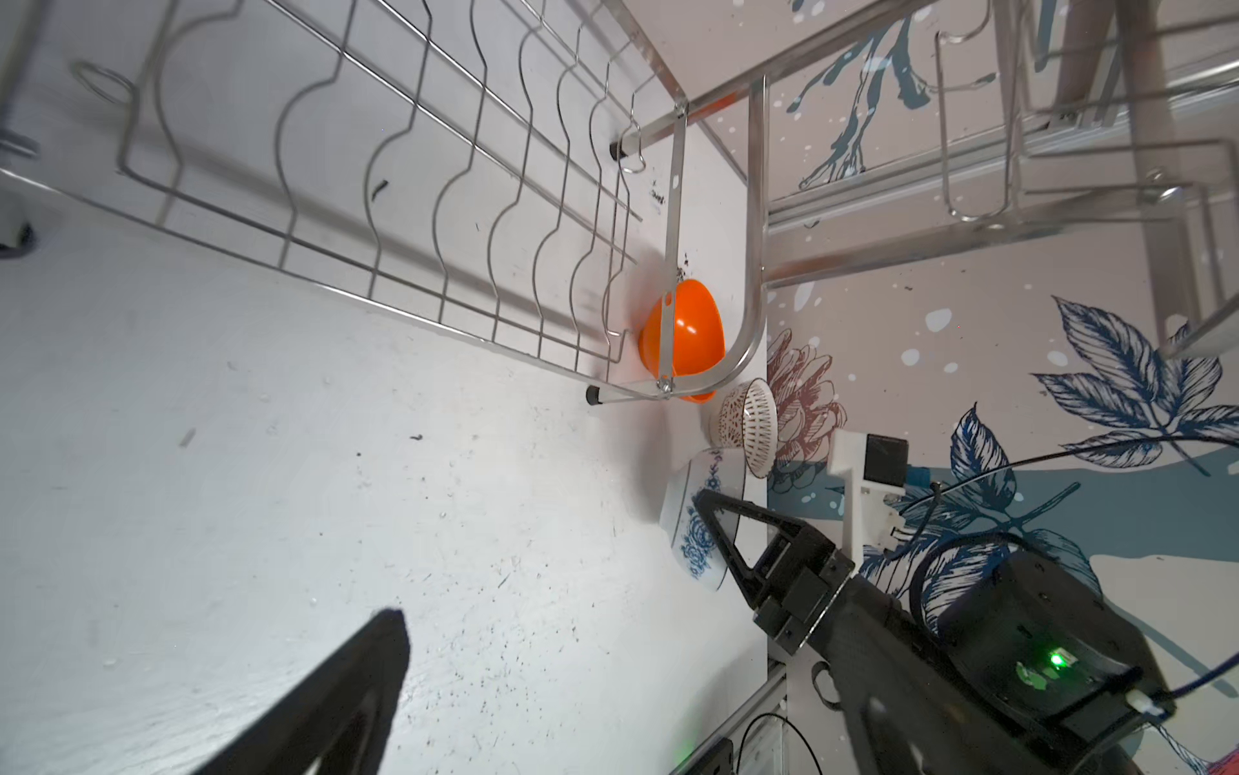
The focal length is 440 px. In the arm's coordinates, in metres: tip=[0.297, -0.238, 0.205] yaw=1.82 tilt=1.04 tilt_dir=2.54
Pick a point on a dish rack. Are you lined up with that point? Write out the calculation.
Dish rack: pixel (255, 103)
Spot straight below the gripper: (298, 528)
Gap right in the image ≈ -0.035 m
Gap up in the image ≈ 0.188 m
Image right, in the arm's axes = (cos(yaw), sin(yaw)) = (cos(1.82), sin(1.82)) = (-0.247, 0.969)
Image up, in the arm's axes = (-sin(yaw), cos(yaw)) = (-0.969, -0.247)
Move = gap right × image right + gap up × image up = -0.035 × (-0.247, 0.969) + 0.188 × (-0.969, -0.247) = (-0.174, -0.080) m
New position = tip + move = (0.297, -0.238) + (-0.174, -0.080) = (0.123, -0.318) m
Length of the move = √((-0.174)² + (-0.080)²) = 0.192 m
Lined up (within 0.02 m)? 0.192 ≥ 0.02, so no
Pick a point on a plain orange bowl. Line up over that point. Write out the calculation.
Plain orange bowl: pixel (699, 351)
Spot straight below the gripper: (298, 528)
Gap right in the image ≈ 0.337 m
Gap up in the image ≈ 0.130 m
Image right, in the arm's axes = (cos(yaw), sin(yaw)) = (cos(1.82), sin(1.82)) = (-0.247, 0.969)
Image up, in the arm's axes = (-sin(yaw), cos(yaw)) = (-0.969, -0.247)
Move = gap right × image right + gap up × image up = 0.337 × (-0.247, 0.969) + 0.130 × (-0.969, -0.247) = (-0.209, 0.294) m
New position = tip + move = (0.297, -0.238) + (-0.209, 0.294) = (0.088, 0.056) m
Length of the move = √((-0.209)² + 0.294²) = 0.361 m
Already lined up (within 0.02 m)? 0.361 ≥ 0.02, so no
